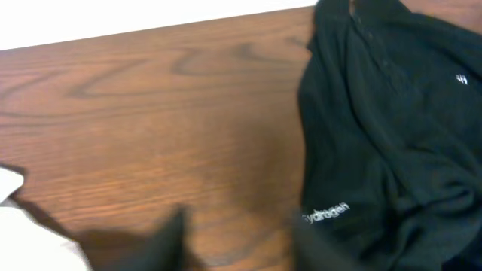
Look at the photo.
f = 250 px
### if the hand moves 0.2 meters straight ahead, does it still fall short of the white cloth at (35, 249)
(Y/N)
N

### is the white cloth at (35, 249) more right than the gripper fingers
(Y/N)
N

